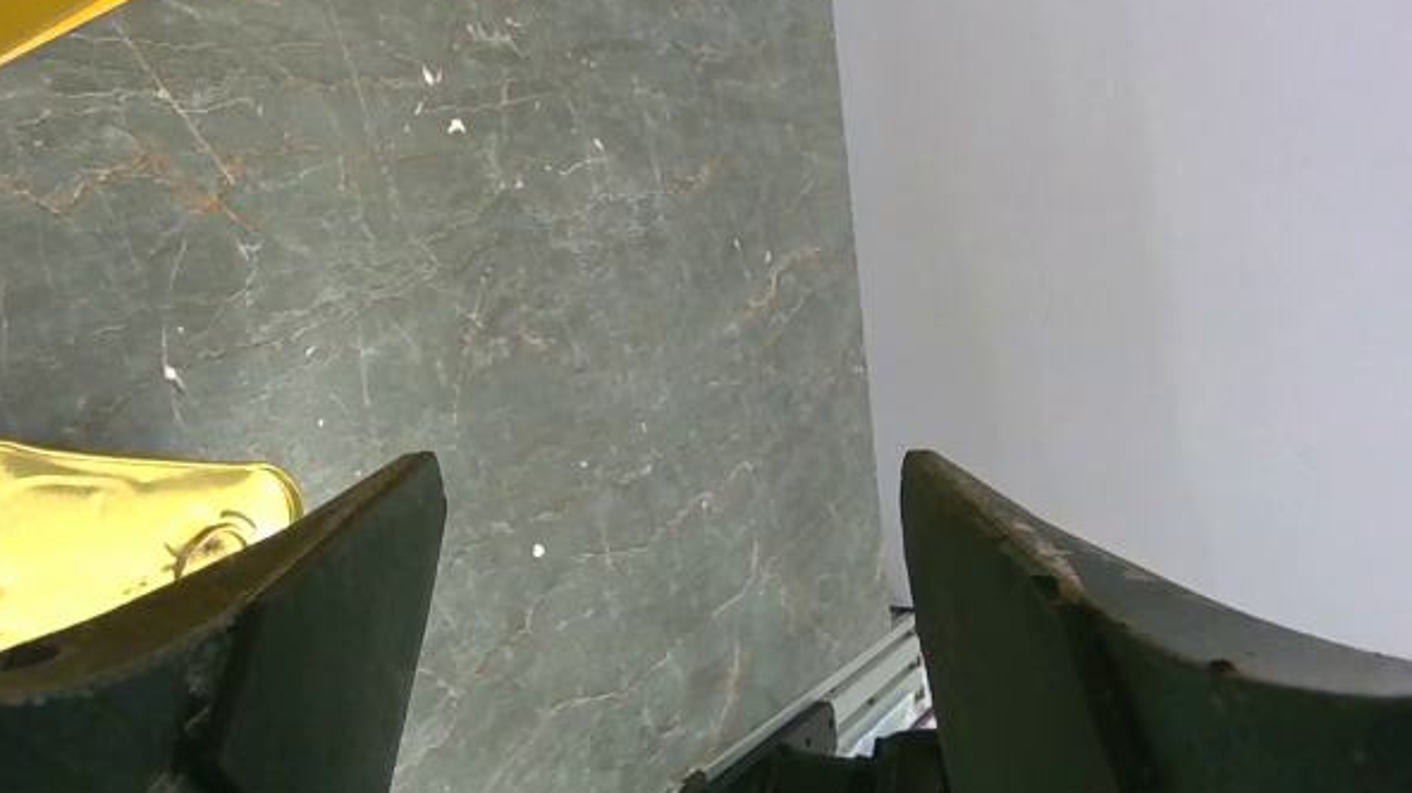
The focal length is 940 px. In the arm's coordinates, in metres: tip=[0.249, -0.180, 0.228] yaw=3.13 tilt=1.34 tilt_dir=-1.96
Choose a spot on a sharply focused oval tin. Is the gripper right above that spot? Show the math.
Sharply focused oval tin: pixel (32, 538)
Going straight down, the gripper lands at: (112, 510)
Gap right in the image ≈ -0.017 m
Gap up in the image ≈ -0.008 m
Image right, in the arm's axes = (cos(yaw), sin(yaw)) = (cos(3.13), sin(3.13)) = (-1.000, 0.012)
Image up, in the arm's axes = (-sin(yaw), cos(yaw)) = (-0.012, -1.000)
Move = gap right · image right + gap up · image up = -0.017 · (-1.000, 0.012) + (-0.008) · (-0.012, -1.000) = (0.017, 0.008) m
Goal = tip + move = (0.249, -0.180) + (0.017, 0.008) = (0.266, -0.172) m
Distance to move = √(0.017² + 0.008²) = 0.019 m
Lined up (within 0.02 m)? 0.019 < 0.02, so yes
